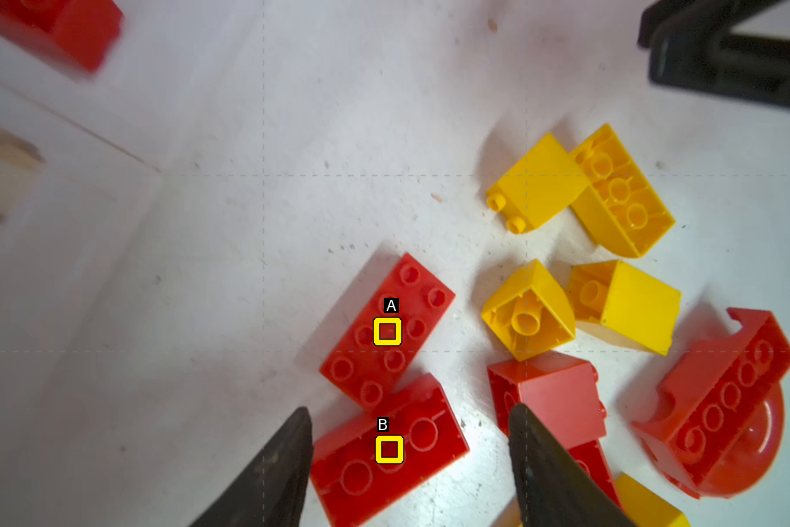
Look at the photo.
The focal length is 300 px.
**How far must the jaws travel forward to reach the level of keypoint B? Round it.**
2 cm.

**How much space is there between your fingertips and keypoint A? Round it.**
5 cm.

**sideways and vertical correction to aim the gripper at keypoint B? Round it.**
Left by 1 cm; down by 4 cm.

